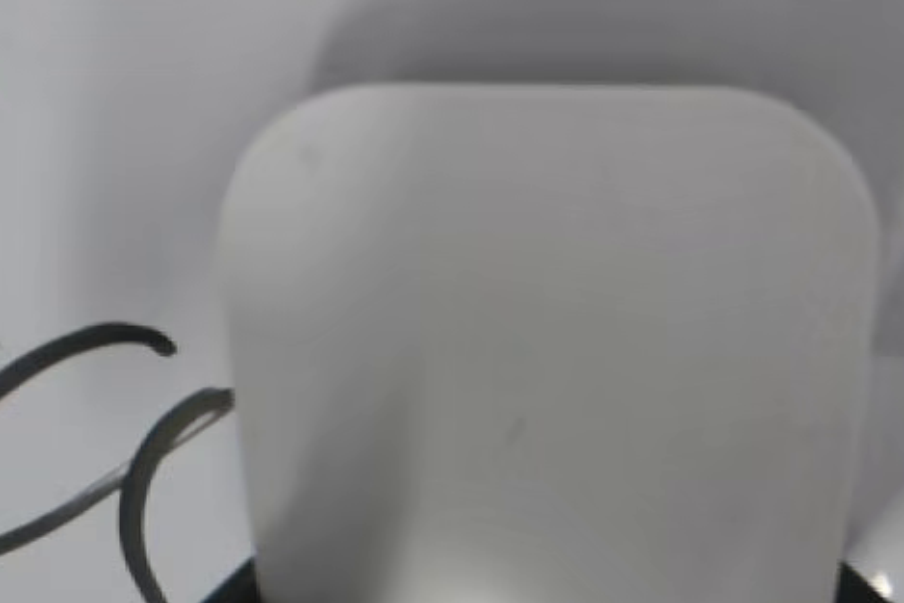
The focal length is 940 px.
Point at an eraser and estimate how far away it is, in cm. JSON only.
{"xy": [544, 469], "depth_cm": 9.7}
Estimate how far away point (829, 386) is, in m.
0.096
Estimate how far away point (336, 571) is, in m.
0.101
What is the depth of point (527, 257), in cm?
9.0
